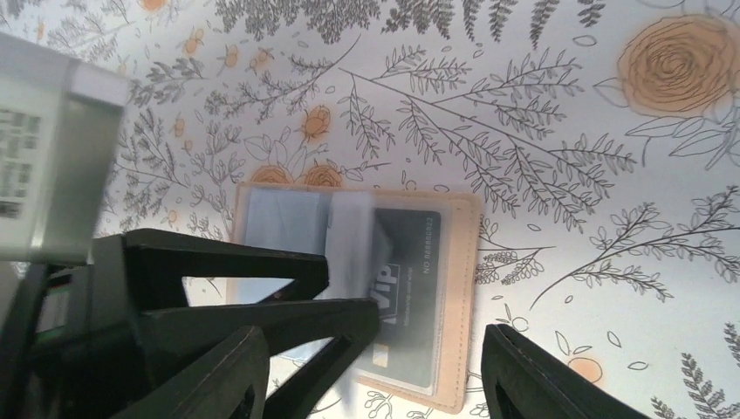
[request] In the camera image, which side of the black Vip card at (399, 358) is the hand on: right or left? Answer in JSON.
[reply] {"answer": "left"}
[request] Does the card holder at (430, 220) need to move down or up in the image so that it reaches the black Vip card at (399, 358)? Answer in JSON.
[reply] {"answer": "down"}
[request] Say right or left: where are the gripper jaws relative to the card holder at (430, 220) in the photo? Answer in JSON.
[reply] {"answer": "left"}
